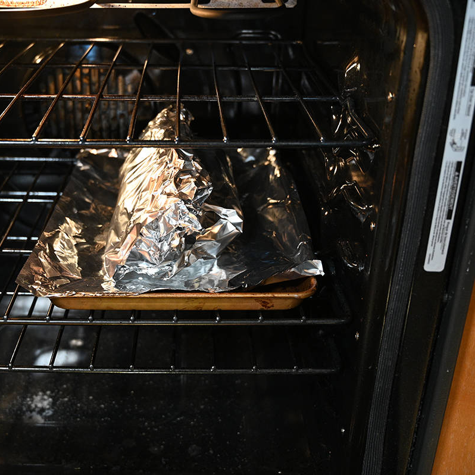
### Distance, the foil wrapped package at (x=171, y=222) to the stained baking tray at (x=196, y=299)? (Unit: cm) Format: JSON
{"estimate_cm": 8.4}

